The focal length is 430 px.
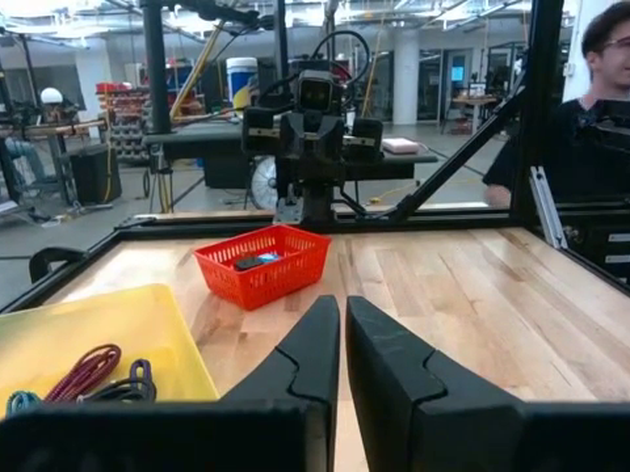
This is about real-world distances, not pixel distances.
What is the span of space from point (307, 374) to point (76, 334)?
399mm

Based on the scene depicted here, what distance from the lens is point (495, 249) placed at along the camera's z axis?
61.9 cm

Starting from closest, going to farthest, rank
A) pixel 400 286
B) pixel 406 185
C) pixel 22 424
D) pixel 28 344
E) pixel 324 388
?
pixel 22 424 → pixel 324 388 → pixel 28 344 → pixel 400 286 → pixel 406 185

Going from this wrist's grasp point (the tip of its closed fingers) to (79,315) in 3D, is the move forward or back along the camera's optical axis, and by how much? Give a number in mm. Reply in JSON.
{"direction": "forward", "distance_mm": 285}

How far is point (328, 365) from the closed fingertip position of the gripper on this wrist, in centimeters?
4.2

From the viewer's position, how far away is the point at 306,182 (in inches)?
28.74

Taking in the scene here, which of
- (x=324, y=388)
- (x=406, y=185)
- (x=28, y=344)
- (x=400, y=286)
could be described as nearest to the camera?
(x=324, y=388)

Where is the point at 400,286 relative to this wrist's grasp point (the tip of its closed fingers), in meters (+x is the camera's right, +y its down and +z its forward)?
(0.100, 0.043, 0.426)

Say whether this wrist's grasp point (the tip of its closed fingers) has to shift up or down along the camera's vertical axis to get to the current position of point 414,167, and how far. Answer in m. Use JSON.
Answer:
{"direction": "up", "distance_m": 0.139}

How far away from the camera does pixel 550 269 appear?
0.561 m

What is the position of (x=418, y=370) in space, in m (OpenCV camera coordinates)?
(0.016, 0.021, 0.067)

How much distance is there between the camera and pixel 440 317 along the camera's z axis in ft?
1.541

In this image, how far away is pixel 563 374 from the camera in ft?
1.256

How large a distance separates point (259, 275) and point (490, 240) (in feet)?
1.212

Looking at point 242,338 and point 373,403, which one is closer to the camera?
point 373,403

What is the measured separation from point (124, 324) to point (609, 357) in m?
0.461

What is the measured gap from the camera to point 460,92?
3.695m

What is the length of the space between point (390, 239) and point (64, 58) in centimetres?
395.7

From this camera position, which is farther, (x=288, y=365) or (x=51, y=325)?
(x=51, y=325)

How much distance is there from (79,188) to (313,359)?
147.77 inches

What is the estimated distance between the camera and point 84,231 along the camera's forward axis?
108.14 inches

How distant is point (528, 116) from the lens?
0.690 metres

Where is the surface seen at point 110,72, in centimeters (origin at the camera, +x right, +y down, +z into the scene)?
(-174.1, -139.4, 356.3)

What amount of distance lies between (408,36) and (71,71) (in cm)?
287.8

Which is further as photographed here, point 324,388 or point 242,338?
point 242,338

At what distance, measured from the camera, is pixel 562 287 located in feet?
1.706

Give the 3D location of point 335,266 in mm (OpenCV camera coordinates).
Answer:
(28, 43, 588)
